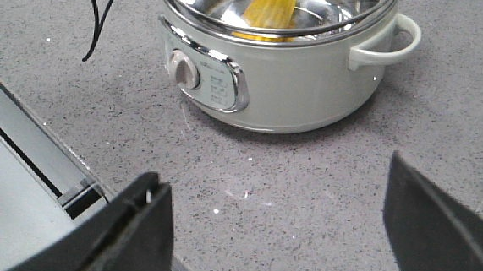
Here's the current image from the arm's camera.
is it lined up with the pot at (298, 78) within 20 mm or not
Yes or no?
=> No.
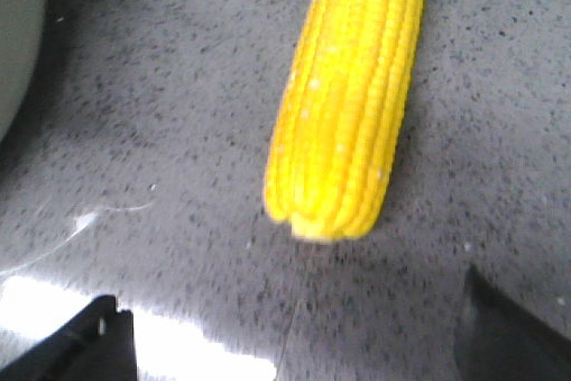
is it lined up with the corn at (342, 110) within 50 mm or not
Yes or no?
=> Yes.
